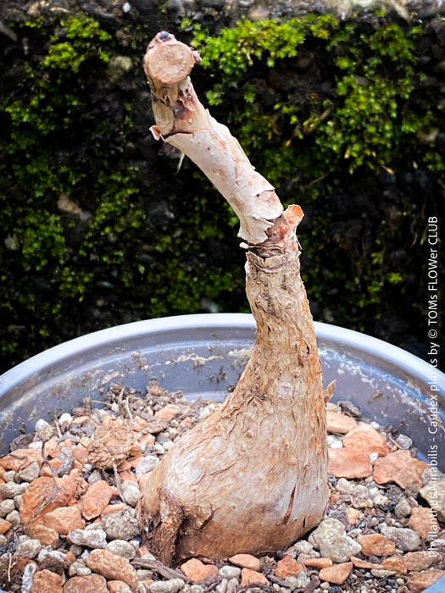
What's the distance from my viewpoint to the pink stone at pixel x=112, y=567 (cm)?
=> 23.1 cm
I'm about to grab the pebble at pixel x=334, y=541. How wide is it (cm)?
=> 1.2 cm
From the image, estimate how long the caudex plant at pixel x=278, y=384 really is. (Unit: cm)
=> 12.1 cm
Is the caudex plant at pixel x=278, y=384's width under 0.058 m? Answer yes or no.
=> Yes
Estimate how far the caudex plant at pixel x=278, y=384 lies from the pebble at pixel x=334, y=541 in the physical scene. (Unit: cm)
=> 4.2 cm
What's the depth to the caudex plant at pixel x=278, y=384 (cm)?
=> 23.2 cm
